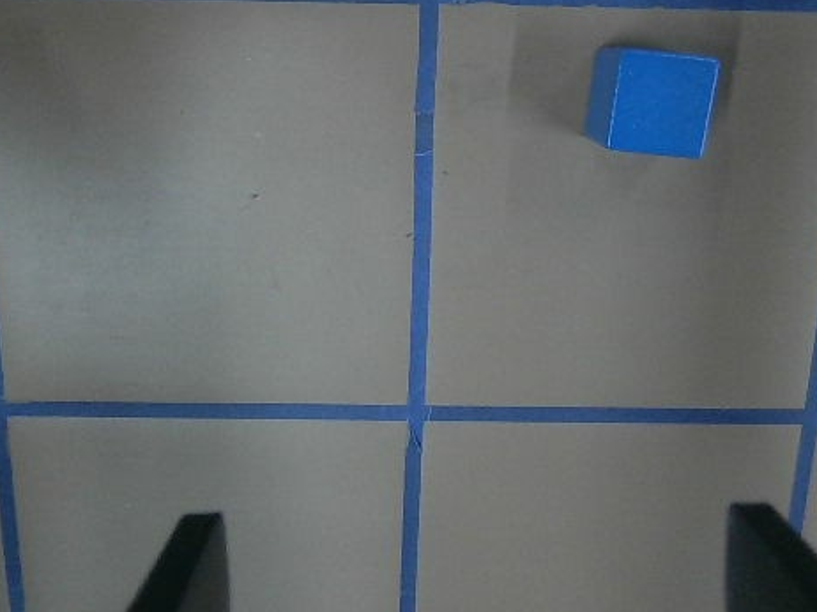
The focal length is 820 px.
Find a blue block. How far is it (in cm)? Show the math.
Location: (651, 96)
Edges: (591, 95), (712, 109)
Apparent size = √((712 − 591)² + (109 − 95)²) = 122 px
Physical size ≈ 6.1 cm
Depth = focal length × physical size ÷ apparent size = 820 × 6.1 ÷ 122 = 41.0 cm
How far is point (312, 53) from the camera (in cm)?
44.2
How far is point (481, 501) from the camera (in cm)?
50.6
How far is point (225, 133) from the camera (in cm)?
45.0
